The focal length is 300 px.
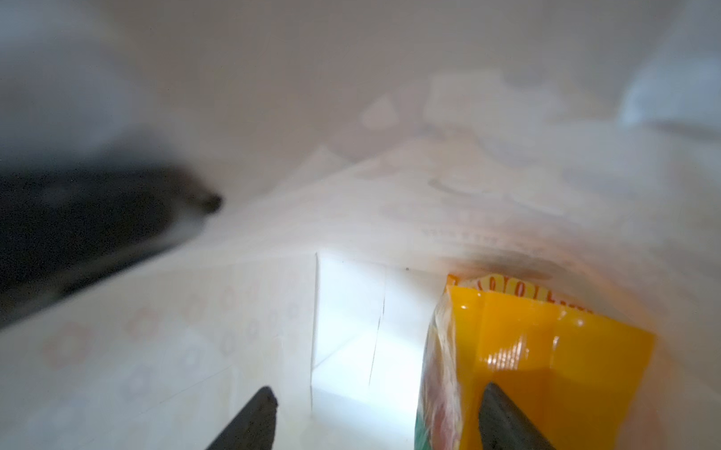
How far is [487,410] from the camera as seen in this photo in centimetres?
8.5

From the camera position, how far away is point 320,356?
0.28 metres

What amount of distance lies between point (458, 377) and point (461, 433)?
1.6 cm

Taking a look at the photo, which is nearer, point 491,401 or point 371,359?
point 491,401

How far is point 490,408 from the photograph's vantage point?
0.270 feet

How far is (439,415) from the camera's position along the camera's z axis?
111mm

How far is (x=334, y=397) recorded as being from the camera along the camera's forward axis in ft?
0.85

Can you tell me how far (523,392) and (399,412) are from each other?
0.586 feet

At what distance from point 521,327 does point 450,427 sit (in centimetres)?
4.1

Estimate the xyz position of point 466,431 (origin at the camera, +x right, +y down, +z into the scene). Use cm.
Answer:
(3.4, 6.2, 9.2)

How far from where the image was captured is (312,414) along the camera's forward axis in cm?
25.6

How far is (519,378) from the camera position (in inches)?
3.66

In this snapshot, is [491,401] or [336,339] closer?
[491,401]

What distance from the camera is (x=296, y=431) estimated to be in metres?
0.25

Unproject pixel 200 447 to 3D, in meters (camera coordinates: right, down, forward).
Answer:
(-0.098, 0.129, 0.189)

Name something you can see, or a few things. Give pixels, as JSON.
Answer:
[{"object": "paper bag", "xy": [179, 335]}, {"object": "orange-yellow packet", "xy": [555, 358]}]

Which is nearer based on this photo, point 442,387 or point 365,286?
point 442,387
